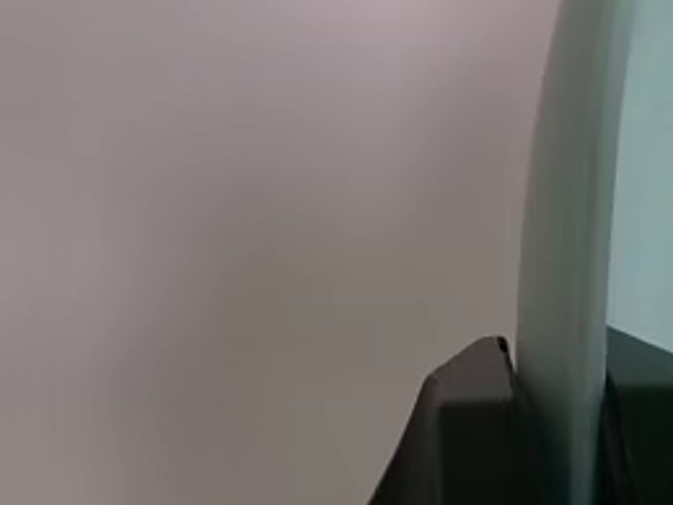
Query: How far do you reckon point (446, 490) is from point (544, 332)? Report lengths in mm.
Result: Roughly 15 millimetres.
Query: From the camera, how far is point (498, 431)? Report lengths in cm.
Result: Roughly 7.1 centimetres.
